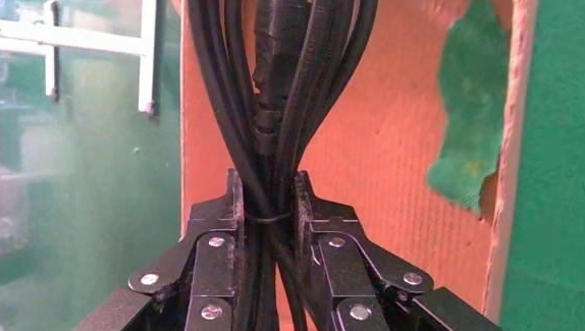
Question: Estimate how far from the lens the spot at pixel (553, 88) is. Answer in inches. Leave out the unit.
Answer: 8.3

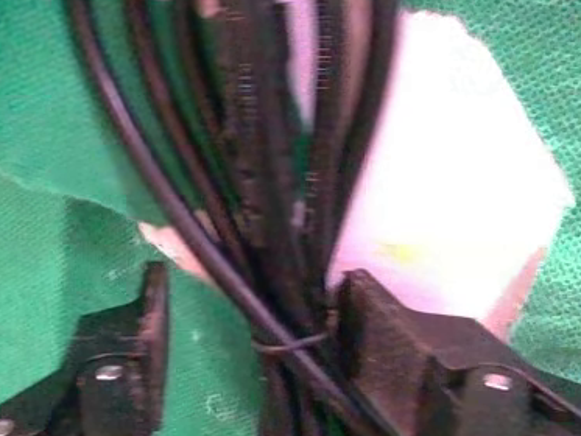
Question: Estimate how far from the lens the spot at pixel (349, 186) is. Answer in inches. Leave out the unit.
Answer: 6.0

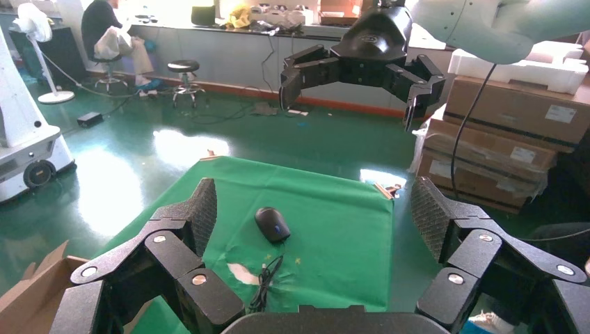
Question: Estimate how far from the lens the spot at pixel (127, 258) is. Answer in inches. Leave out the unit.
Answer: 3.9

